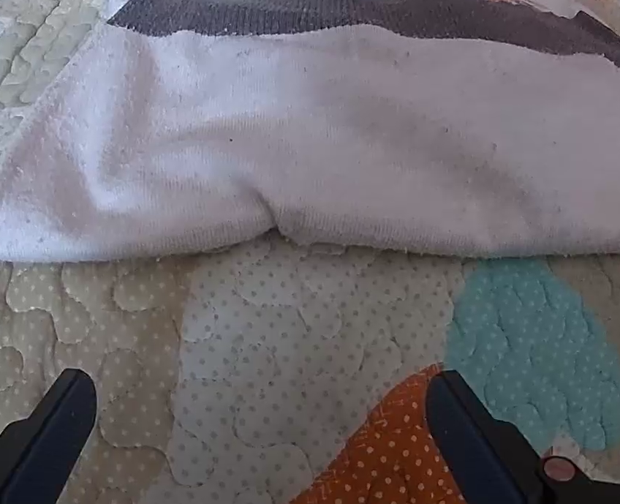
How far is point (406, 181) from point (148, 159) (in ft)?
0.321

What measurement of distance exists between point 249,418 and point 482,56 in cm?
19.3

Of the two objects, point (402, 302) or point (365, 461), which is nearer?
point (365, 461)

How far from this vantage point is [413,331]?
0.154 m

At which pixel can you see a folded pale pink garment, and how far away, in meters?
[340, 140], 0.177 meters

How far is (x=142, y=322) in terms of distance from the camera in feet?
0.474

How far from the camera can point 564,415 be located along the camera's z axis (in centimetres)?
14.0

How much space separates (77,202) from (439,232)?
0.430 ft

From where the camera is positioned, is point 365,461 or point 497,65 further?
point 497,65

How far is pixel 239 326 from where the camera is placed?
0.484ft

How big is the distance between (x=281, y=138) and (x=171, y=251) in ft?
0.209

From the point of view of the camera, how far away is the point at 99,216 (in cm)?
14.5

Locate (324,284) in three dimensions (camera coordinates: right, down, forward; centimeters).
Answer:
(0.5, 1.2, 16.2)

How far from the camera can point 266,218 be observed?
15.2cm

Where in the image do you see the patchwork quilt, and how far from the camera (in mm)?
(267,418), 134 mm

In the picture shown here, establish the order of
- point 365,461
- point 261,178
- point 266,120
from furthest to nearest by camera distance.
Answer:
point 266,120 → point 261,178 → point 365,461

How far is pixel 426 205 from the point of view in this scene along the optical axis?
0.160 meters

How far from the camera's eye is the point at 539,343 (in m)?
0.154

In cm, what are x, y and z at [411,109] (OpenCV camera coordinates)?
(4.2, -5.7, 17.3)
